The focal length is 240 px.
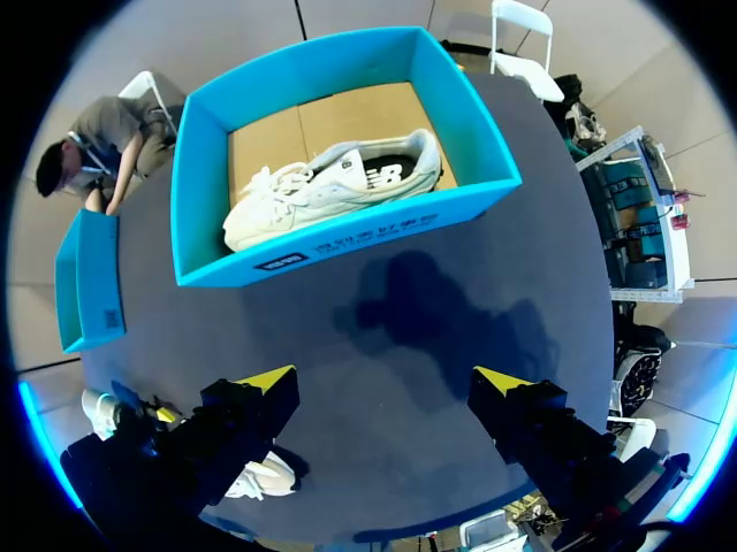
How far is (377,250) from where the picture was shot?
1.094ft

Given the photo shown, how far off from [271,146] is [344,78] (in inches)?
6.75

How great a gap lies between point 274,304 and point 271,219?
0.135 meters

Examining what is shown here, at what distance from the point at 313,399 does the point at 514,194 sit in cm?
45.9

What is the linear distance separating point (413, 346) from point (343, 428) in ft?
0.569

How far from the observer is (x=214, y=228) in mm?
271

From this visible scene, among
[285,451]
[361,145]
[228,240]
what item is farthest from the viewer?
[285,451]

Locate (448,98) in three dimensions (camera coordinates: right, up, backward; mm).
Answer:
(87, 252, -252)

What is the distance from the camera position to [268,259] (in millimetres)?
225

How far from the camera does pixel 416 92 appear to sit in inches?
13.22

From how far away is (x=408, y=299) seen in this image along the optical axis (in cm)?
33.5

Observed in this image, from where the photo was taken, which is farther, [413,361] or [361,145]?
[413,361]

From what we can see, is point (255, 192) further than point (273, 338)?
No

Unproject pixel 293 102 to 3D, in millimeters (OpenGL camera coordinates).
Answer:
(-161, 317, -317)

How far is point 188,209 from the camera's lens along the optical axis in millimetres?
211

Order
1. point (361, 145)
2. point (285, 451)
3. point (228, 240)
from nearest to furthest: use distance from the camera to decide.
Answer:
point (361, 145) < point (228, 240) < point (285, 451)

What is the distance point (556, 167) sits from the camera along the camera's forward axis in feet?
1.159

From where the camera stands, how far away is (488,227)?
1.122 ft

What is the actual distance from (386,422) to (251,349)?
0.236m

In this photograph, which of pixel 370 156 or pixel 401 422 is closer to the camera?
pixel 370 156

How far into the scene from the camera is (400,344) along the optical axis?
0.333 m

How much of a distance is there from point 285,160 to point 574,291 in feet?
1.805

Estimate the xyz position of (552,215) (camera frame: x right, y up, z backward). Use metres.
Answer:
(0.302, 0.121, -0.349)
